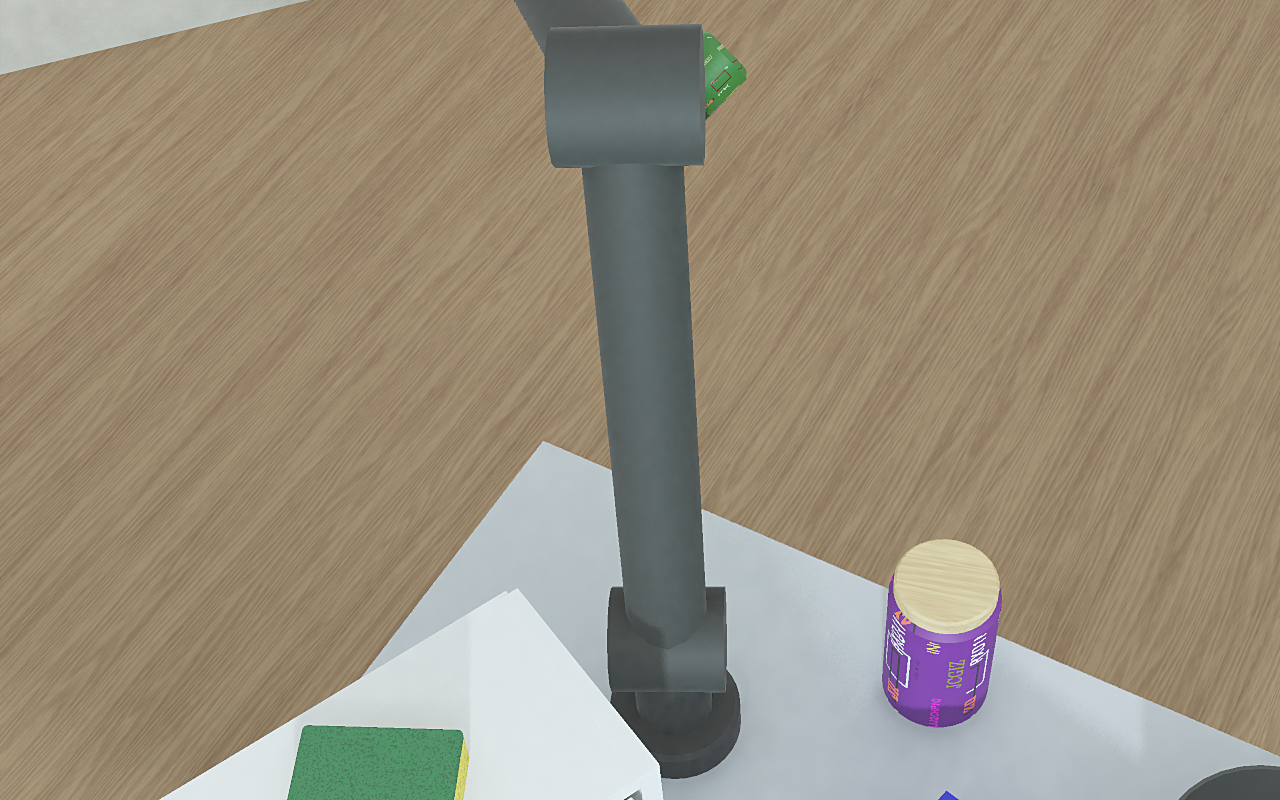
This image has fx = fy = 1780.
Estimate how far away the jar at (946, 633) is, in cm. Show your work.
True span ~ 8.2 cm
Edge pixels: (886, 628), (995, 637)
Span in the image = sqrt((995 - 886)**2 + (637 - 628)**2) = 109 px
Distance = focal length * true span / span in the image = 1780 * 8.2 / 109 = 133.9 cm
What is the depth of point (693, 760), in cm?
139.7
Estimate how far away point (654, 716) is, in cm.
139.1
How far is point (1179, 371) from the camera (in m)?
2.74
